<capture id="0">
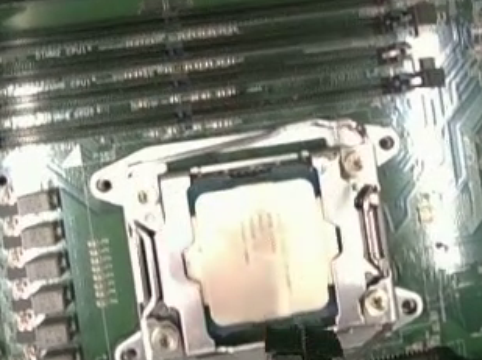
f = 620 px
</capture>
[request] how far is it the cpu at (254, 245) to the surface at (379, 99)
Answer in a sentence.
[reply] The distance separating the cpu at (254, 245) and the surface at (379, 99) is roughly 6.6 centimeters.
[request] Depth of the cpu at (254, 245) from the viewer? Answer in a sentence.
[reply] From the lens, the cpu at (254, 245) is about 20.2 centimeters away.
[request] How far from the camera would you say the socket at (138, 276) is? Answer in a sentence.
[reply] The range from the camera to the socket at (138, 276) is 20.4 centimeters.
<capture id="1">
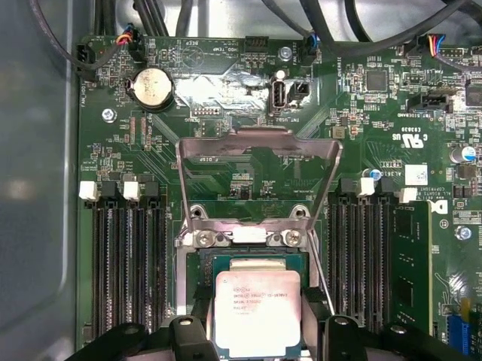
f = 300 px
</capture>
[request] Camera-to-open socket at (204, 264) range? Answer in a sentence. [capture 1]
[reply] The open socket at (204, 264) sits 15.6 centimeters from the camera.
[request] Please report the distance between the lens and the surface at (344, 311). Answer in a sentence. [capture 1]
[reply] The depth of the surface at (344, 311) is 16.1 centimeters.
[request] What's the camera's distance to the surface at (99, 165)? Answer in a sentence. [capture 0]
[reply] The distance between the camera and the surface at (99, 165) comes out to 20.5 centimeters.
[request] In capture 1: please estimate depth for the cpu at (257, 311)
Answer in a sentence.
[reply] The cpu at (257, 311) has a depth from the camera of 14.4 centimeters.
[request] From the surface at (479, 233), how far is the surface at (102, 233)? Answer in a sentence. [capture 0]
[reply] The distance of the surface at (479, 233) from the surface at (102, 233) is about 12.9 centimeters.
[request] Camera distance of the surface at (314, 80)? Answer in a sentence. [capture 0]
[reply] The distance between the camera and the surface at (314, 80) comes out to 20.6 centimeters.
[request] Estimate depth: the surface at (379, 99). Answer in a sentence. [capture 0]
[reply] From where the picture was taken, the surface at (379, 99) is about 20.9 centimeters away.
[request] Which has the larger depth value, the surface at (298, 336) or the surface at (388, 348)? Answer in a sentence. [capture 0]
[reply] From the camera's viewpoint, the farther of the surface at (298, 336) and the surface at (388, 348) is the surface at (388, 348).
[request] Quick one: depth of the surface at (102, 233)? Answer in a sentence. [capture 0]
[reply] The camera depth at the surface at (102, 233) is 20.7 centimeters.
